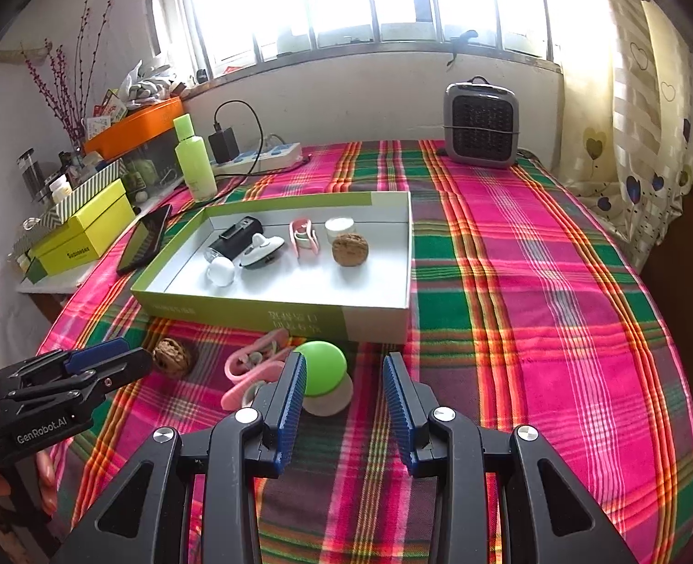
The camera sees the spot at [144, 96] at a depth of 39.9 cm.
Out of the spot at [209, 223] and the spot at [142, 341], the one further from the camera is the spot at [209, 223].
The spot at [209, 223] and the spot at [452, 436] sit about 34.0 cm from each other.
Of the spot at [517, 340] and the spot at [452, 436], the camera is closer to the spot at [452, 436].
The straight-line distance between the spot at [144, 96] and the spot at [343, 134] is 48.2 cm.
